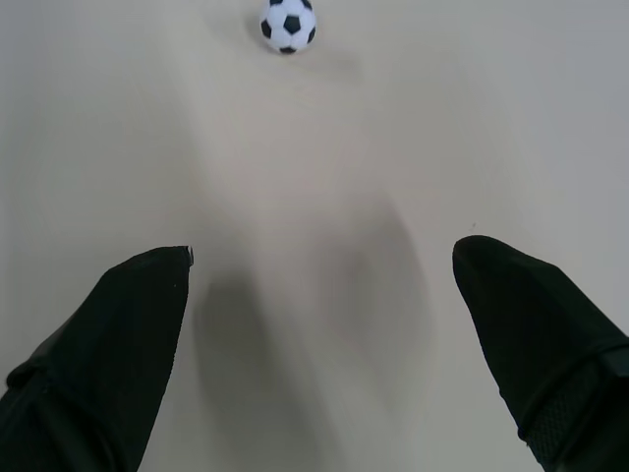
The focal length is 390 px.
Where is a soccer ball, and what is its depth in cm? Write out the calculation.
Pixel: (287, 20)
Endpoints: (260, 27), (314, 27)
Span in pixels = 314 - 260 = 54 px
Actual span: about 2.2 cm
Depth = focal length * actual span / span in pixels = 390 * 2.2 / 54 = 15.9 cm
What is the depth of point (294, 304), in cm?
12.1
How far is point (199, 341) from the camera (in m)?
0.110
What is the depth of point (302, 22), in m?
0.151
